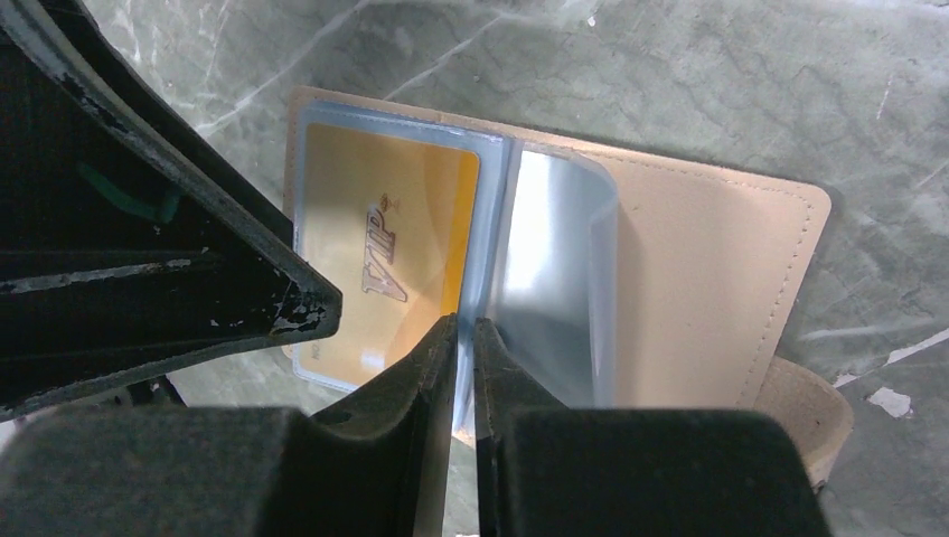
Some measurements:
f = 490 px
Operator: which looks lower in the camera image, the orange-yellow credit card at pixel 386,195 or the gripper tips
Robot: The gripper tips.
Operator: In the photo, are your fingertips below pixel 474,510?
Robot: No.
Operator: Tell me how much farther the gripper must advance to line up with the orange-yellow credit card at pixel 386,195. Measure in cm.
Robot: 3.1 cm.
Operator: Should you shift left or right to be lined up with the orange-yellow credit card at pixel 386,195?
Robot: Left.
